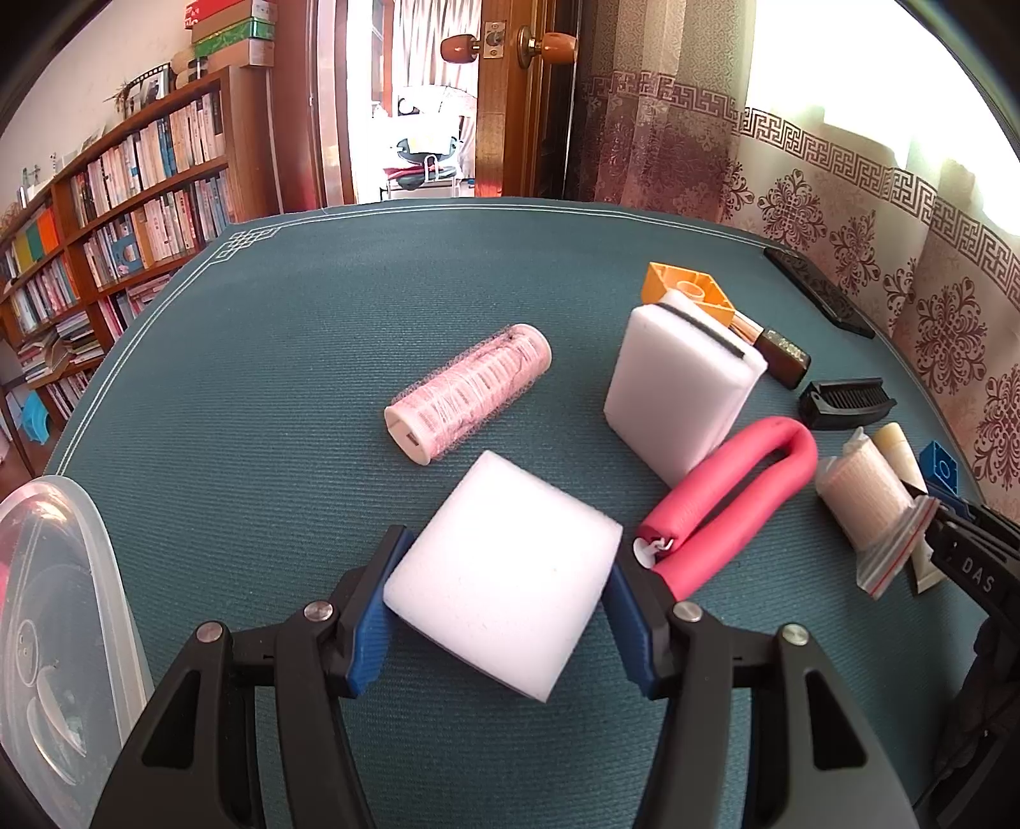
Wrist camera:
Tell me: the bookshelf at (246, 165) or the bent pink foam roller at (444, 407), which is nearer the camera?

The bent pink foam roller

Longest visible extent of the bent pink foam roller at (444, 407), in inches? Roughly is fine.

3 inches

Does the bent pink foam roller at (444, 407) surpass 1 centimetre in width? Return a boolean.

True

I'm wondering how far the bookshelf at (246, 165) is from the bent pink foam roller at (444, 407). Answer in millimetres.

1091 millimetres

